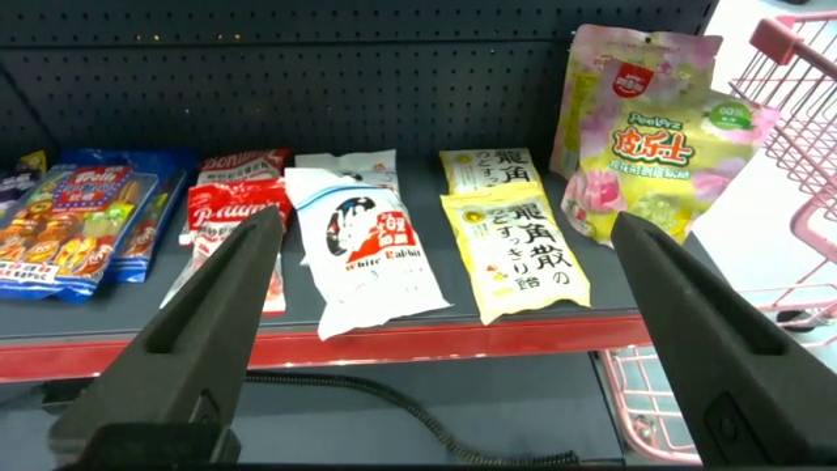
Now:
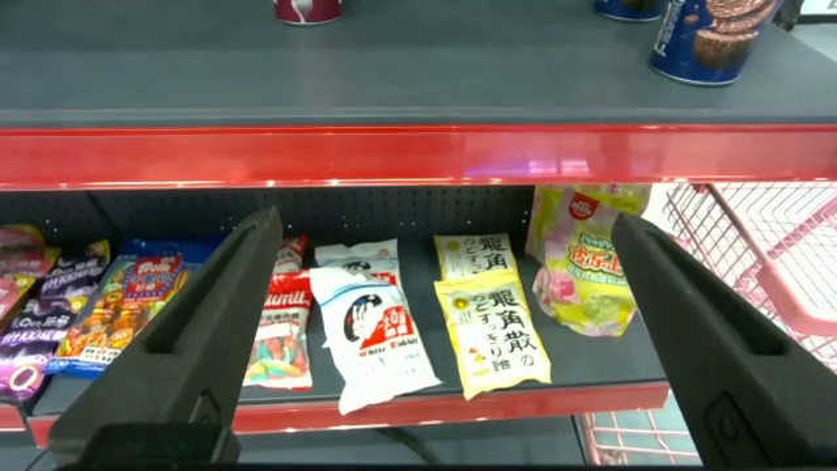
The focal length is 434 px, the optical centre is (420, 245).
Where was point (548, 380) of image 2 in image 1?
[587, 302]
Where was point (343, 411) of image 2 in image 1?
[322, 336]
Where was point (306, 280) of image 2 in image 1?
[281, 187]
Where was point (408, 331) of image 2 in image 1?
[409, 241]
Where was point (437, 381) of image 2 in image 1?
[445, 303]
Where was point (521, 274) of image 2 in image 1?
[546, 189]
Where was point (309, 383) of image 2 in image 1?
[282, 307]
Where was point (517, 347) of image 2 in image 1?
[547, 263]
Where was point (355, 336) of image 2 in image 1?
[340, 249]
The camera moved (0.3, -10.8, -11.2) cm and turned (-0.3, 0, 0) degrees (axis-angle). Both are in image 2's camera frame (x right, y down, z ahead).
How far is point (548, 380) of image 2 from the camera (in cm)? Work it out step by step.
Match in image 1: (587, 302)
Lens distortion: small
Without the rotation = (587, 302) rotated by (0.3, 0, 0) degrees = (587, 300)
Disparity in y = 300 − 380 = -80 px
Pixels from centre = 300 − 245 = 55 px
Depth = (focal length × move down − pixels from centre × move ahead) / disparity = (434 × (-10.8) − 55 × (-11.2)) / (-80) = (-4687.2 − (-616)) / (-80) = -4071.2 / (-80) = 50.9 cm
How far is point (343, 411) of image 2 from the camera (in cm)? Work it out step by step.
Match in image 1: (322, 336)
Lens distortion: small
Without the rotation = (322, 336) rotated by (0.3, 0, 0) degrees = (322, 334)
Disparity in y = 334 − 411 = -77 px
Pixels from centre = 334 − 245 = 89 px
Depth = (focal length × move down − pixels from centre × move ahead) / disparity = (434 × (-10.8) − 89 × (-11.2)) / (-77) = (-4687.2 − (-996.8)) / (-77) = -3690.4 / (-77) = 47.9 cm
